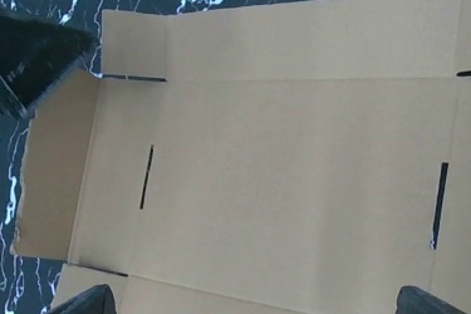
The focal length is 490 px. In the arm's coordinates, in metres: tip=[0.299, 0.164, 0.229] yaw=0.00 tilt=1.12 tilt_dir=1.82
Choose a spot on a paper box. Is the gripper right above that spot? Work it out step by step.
Paper box: pixel (313, 166)
Where the gripper would land: (401, 309)
Gap right in the image ~ -0.059 m
Gap up in the image ~ 0.110 m
Image right, in the arm's axes = (cos(yaw), sin(yaw)) = (cos(0.00), sin(0.00)) = (1.000, 0.000)
Image up, in the arm's axes = (-sin(yaw), cos(yaw)) = (0.000, 1.000)
Move = gap right * image right + gap up * image up = -0.059 * (1.000, 0.000) + 0.110 * (0.000, 1.000) = (-0.059, 0.110) m
Target = tip + move = (0.299, 0.164) + (-0.059, 0.110) = (0.240, 0.274) m
Distance to move = sqrt((-0.059)**2 + 0.110**2) = 0.125 m
Lined up (within 0.02 m)? 0.125 >= 0.02, so no
